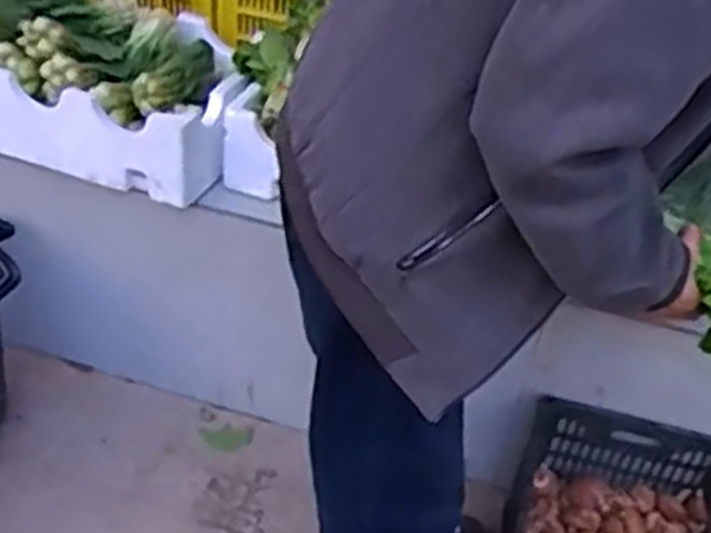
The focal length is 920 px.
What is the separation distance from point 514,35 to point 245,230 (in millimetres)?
1086

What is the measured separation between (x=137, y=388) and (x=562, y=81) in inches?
56.43

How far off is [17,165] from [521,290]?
1194 mm

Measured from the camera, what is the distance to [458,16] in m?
0.849

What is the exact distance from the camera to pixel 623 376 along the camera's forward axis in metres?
1.617

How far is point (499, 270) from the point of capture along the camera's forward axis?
96.4 centimetres

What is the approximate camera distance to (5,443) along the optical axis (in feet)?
6.090

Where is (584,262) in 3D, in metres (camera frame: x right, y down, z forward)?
(0.216, 0.000, 0.886)

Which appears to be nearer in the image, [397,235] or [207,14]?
[397,235]

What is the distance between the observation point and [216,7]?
6.653 ft

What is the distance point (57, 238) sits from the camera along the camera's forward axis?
189.3 centimetres

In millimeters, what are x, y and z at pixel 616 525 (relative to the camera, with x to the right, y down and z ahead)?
(474, 472, 1644)

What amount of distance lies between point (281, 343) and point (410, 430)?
0.849 meters

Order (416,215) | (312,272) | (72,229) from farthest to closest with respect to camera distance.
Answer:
(72,229) → (312,272) → (416,215)

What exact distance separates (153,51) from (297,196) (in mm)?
897

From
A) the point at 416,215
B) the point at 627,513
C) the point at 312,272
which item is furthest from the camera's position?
the point at 627,513

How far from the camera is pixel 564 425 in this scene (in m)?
1.686

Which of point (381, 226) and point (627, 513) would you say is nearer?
point (381, 226)

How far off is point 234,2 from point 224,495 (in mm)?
1038

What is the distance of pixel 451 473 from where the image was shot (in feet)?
3.797

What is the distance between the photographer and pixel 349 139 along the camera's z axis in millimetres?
940

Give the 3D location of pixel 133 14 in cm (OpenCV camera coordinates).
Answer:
(-45.7, -50.6, 194.6)
